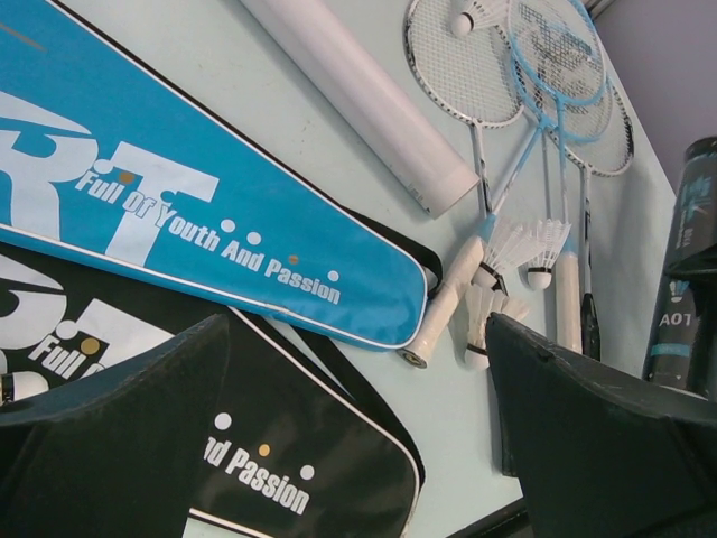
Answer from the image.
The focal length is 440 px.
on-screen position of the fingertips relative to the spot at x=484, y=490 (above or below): above
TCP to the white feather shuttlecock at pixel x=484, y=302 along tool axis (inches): 7
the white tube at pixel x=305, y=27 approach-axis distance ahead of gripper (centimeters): 39
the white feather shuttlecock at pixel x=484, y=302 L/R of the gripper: right
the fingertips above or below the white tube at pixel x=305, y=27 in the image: below
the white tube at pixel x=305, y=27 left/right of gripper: left
